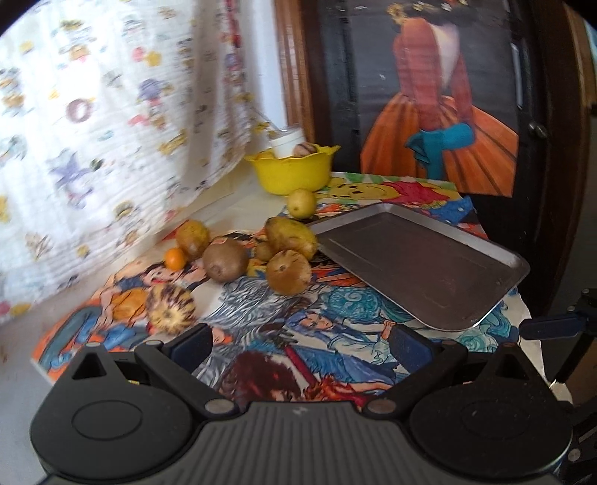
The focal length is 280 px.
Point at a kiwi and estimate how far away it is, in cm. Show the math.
Pixel: (224, 256)
Edge pixels: (205, 269), (245, 249)
Apparent span = sqrt((245 - 205)^2 + (269 - 249)^2) = 45 px
Actual span ≈ 5.4 cm
Distance from the camera = focal length * actual span / apparent span = 280 * 5.4 / 45 = 33.6 cm
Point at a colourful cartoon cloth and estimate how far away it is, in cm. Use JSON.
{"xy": [123, 100], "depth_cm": 26.4}
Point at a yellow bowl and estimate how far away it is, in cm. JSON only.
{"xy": [280, 175], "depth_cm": 57.4}
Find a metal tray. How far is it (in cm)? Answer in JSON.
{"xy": [448, 277], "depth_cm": 28.9}
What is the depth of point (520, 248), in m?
0.868
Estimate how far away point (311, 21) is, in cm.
64.4
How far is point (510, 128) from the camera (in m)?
0.678
